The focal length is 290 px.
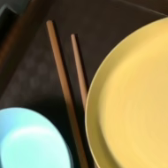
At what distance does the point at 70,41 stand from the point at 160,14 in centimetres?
9.9

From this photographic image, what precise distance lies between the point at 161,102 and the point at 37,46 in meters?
0.155

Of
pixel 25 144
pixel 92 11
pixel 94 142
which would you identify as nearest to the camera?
pixel 94 142

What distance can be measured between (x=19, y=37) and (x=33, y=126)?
118 mm

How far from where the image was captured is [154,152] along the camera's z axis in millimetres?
279

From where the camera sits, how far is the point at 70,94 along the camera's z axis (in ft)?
1.039

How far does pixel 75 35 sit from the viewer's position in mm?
334

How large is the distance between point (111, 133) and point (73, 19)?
139 millimetres

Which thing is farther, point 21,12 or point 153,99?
point 21,12

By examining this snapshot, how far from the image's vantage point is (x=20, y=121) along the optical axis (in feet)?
0.981

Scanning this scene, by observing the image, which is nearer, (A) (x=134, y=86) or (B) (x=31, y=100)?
(A) (x=134, y=86)

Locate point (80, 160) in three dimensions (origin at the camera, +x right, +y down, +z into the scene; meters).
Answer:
(-0.004, 0.080, 0.295)

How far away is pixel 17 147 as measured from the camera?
1.020ft

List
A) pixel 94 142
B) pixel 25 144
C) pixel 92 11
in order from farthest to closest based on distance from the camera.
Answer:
1. pixel 92 11
2. pixel 25 144
3. pixel 94 142

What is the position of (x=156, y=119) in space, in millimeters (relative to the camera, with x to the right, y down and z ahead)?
(69, 35, 287)

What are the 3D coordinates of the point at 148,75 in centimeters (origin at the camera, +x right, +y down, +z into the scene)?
(6.3, -0.8, 30.0)

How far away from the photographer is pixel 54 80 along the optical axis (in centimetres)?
32.8

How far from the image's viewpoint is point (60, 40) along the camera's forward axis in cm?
33.9

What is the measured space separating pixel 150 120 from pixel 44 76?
0.127 meters

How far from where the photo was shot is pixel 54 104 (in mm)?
321

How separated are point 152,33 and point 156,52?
19 mm

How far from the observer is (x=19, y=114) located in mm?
291

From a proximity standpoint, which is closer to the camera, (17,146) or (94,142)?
(94,142)
